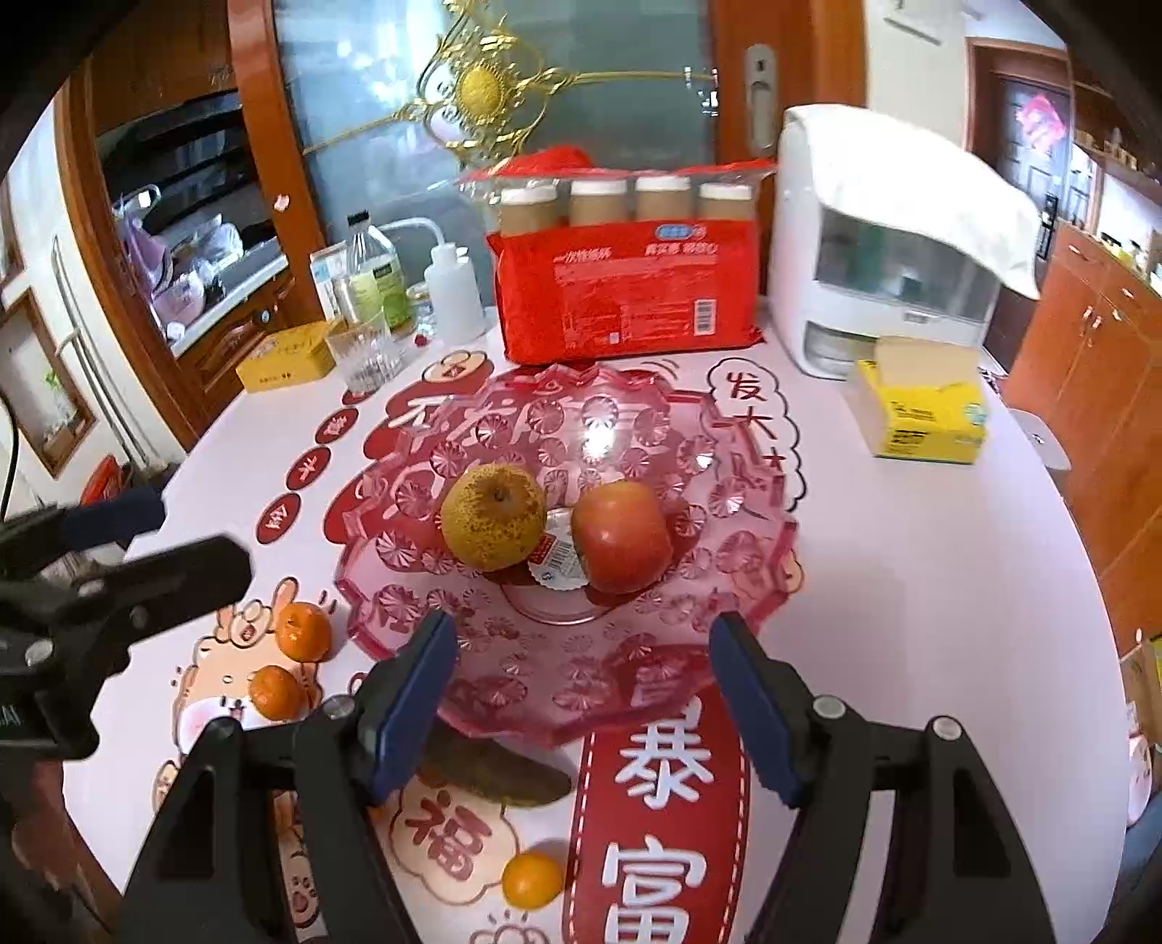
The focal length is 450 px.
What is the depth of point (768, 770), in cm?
7.0
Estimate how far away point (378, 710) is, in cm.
7.2
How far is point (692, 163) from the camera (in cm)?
43.5
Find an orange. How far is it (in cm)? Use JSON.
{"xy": [304, 627], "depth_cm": 24.8}
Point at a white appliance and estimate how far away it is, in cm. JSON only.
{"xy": [873, 247], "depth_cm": 29.8}
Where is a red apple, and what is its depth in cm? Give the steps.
Pixel: (623, 545)
Endpoints: (602, 485), (641, 590)
Apparent span = sqrt((641 - 602)^2 + (590 - 485)^2) = 112 px
Actual span ≈ 6.6 cm
Depth = focal length * actual span / apparent span = 450 * 6.6 / 112 = 26.5 cm
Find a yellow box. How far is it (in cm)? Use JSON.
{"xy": [937, 424], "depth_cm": 30.0}
